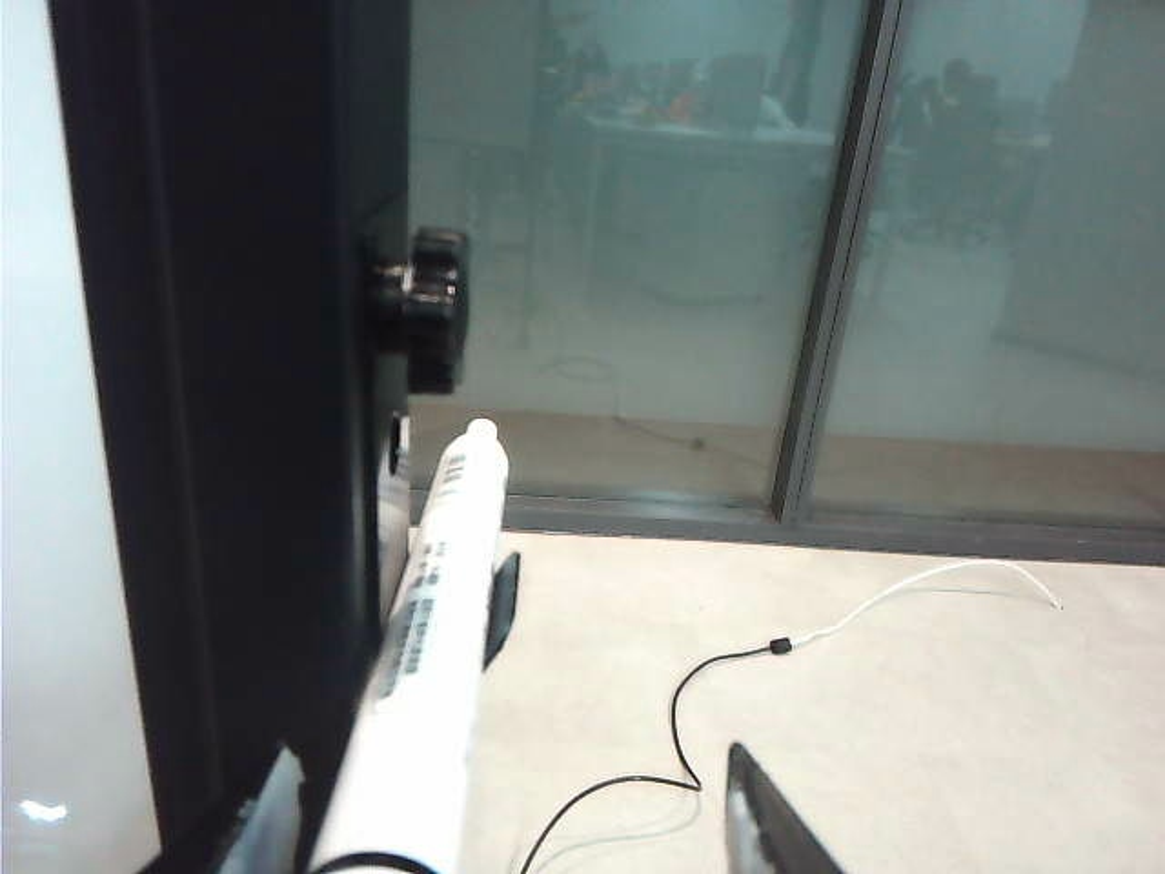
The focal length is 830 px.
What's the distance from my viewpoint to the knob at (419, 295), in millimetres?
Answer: 104 mm
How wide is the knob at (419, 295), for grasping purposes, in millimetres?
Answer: 12 mm
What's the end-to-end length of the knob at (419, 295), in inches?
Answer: 0.8 in
